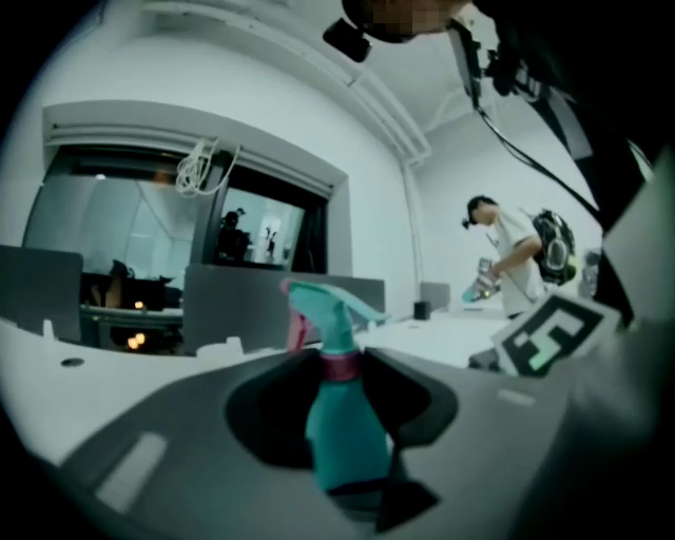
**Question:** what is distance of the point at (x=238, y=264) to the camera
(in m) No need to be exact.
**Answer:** 0.99 m

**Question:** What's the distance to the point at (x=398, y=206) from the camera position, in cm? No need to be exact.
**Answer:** 157 cm

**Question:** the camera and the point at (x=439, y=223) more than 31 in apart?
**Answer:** yes

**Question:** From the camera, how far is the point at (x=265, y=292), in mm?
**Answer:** 434 mm

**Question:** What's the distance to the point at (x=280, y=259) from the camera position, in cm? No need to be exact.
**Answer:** 122 cm

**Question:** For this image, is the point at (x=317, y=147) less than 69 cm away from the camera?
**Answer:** no

